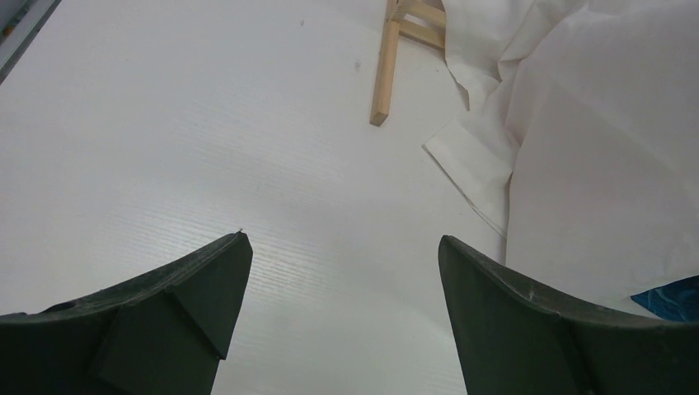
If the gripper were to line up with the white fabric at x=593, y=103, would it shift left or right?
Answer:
right
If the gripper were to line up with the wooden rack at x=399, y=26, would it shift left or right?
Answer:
right
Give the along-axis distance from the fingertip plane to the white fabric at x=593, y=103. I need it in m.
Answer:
around 0.154 m
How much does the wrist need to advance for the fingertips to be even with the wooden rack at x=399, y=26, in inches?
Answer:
around 12.7 in
